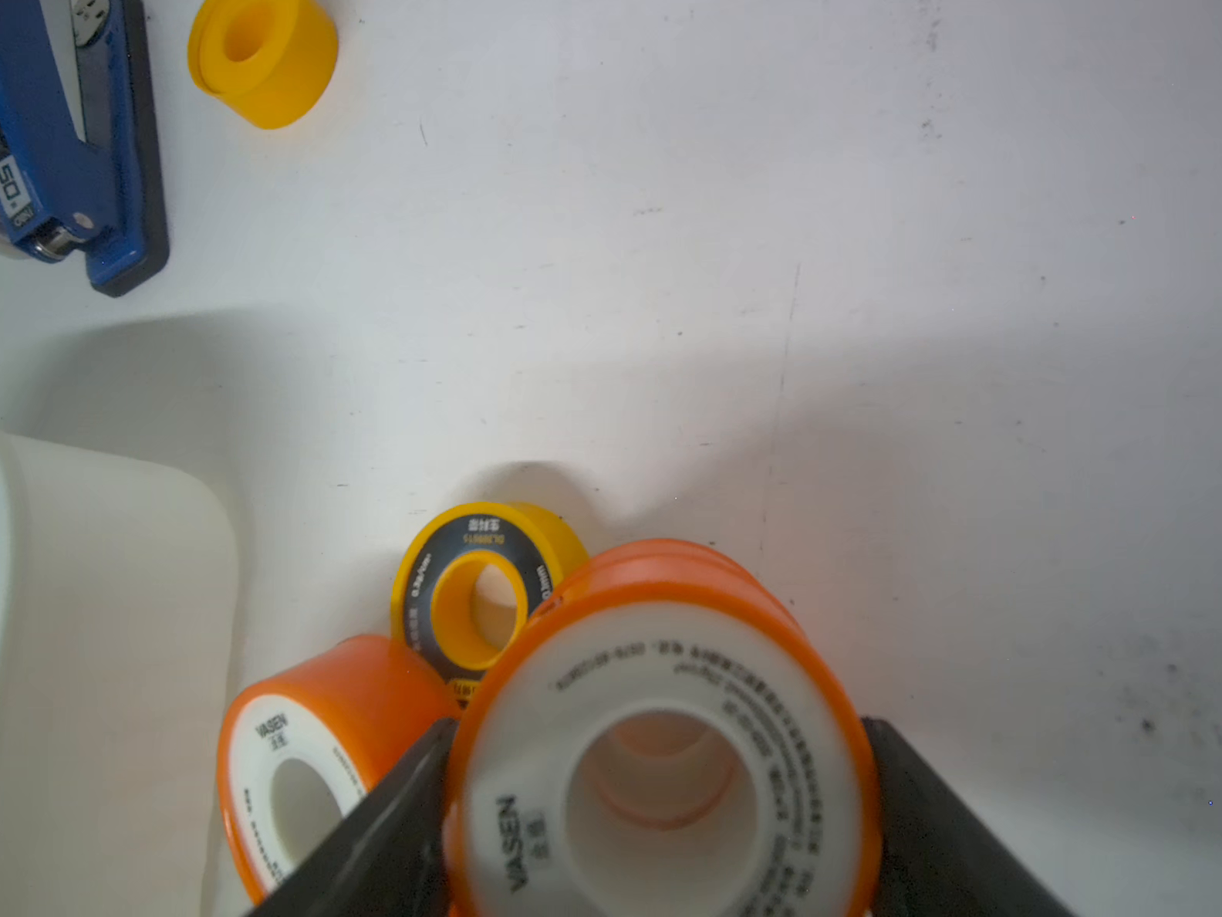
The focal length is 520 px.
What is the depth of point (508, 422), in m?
0.166
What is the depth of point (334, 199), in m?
0.201
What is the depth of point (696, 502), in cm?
14.7
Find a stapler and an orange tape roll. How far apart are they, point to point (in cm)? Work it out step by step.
Stapler: pixel (67, 153), depth ≈ 20.3 cm
Orange tape roll: pixel (324, 725), depth ≈ 11.9 cm
Difference across the image ≈ 22.7 cm
Depth difference = 20.3 - 11.9 = 8.4 cm
Straight-line distance = sqrt(difference across the image^2 + depth difference^2) = sqrt(22.7^2 + 8.4^2) = 24.2 cm
